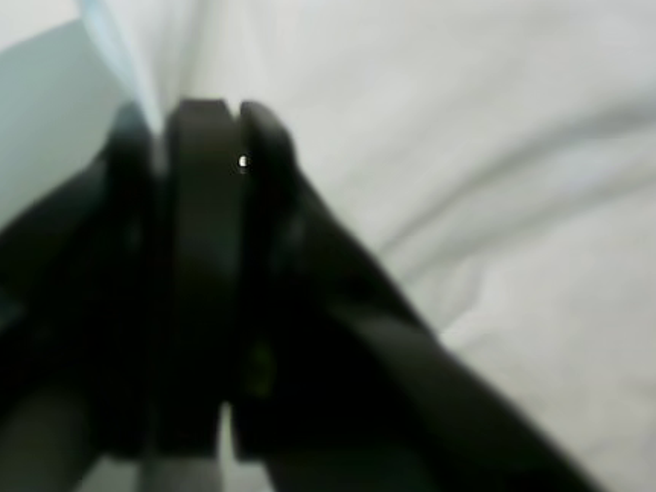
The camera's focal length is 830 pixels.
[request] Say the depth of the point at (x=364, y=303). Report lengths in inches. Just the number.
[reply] 3.4
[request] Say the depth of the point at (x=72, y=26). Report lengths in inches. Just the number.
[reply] 7.2
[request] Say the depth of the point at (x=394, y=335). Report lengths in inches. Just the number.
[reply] 3.2
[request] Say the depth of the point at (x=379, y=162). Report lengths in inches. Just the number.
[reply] 7.7
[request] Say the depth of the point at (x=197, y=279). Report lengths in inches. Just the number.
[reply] 3.8
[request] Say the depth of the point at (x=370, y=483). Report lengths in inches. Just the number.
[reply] 3.1
